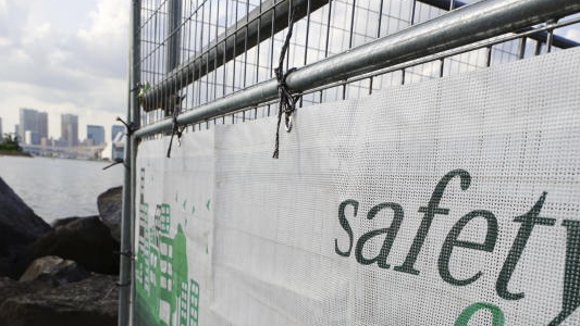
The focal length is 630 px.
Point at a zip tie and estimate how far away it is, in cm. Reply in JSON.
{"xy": [283, 90], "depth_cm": 80.8}
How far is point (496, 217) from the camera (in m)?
0.553
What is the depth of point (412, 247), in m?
0.617
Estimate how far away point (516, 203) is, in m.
0.543
